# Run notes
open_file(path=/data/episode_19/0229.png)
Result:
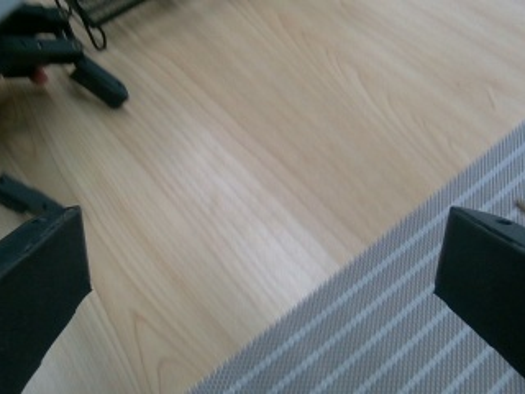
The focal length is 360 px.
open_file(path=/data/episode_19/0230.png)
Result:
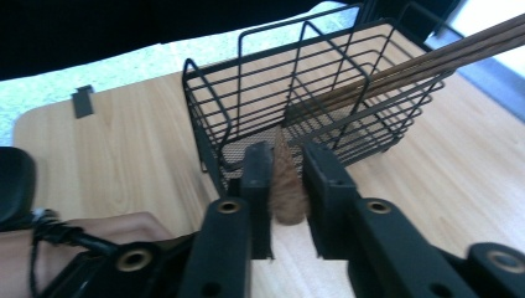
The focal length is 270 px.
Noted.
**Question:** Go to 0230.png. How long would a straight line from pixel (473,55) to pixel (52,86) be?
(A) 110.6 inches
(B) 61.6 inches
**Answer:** (B) 61.6 inches

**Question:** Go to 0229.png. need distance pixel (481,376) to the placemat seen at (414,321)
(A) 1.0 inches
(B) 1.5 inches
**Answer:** (B) 1.5 inches

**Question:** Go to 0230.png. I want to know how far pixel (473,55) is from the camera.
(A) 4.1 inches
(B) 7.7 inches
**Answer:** (B) 7.7 inches

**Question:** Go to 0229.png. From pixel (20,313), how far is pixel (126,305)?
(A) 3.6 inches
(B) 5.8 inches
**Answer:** (B) 5.8 inches

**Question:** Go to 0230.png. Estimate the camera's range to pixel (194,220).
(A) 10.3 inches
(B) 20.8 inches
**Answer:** (A) 10.3 inches

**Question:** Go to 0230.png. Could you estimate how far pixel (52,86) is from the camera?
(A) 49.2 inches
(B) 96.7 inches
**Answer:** (A) 49.2 inches

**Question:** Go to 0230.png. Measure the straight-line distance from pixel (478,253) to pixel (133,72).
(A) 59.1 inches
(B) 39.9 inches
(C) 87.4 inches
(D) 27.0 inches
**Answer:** (A) 59.1 inches

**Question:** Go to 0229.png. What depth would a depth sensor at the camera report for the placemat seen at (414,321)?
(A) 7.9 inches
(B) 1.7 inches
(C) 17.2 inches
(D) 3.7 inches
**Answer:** (A) 7.9 inches

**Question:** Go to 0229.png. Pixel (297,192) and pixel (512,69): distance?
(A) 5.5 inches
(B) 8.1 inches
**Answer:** (B) 8.1 inches

